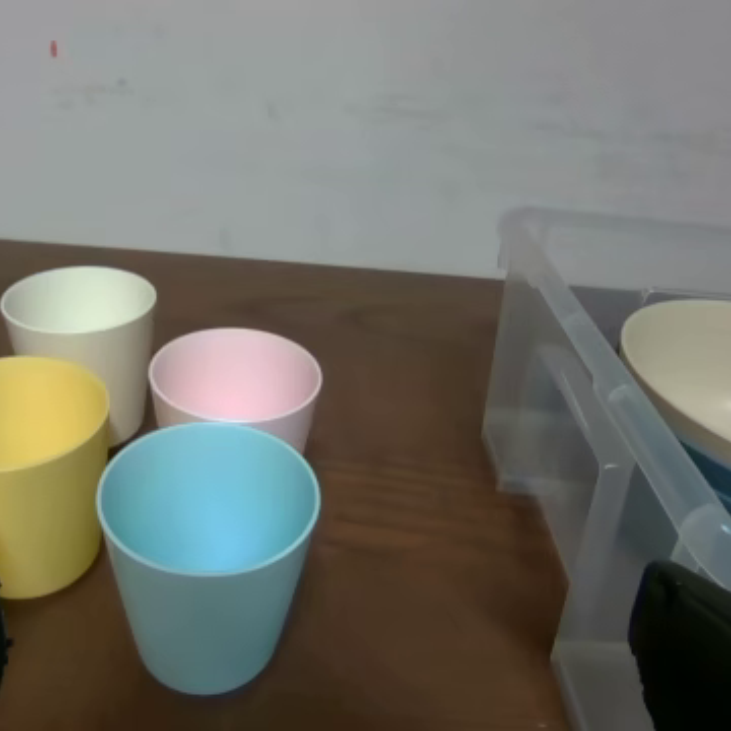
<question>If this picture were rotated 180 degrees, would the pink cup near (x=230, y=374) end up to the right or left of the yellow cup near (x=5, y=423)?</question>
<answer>left</answer>
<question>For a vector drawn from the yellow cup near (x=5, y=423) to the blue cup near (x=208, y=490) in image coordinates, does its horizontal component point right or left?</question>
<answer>right</answer>
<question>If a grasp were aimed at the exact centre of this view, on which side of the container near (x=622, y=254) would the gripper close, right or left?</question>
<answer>left</answer>
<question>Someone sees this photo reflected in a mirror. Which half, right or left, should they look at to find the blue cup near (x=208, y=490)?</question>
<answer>right</answer>
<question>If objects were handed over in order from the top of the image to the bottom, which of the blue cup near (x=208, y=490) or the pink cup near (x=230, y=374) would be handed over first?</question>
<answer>the pink cup</answer>
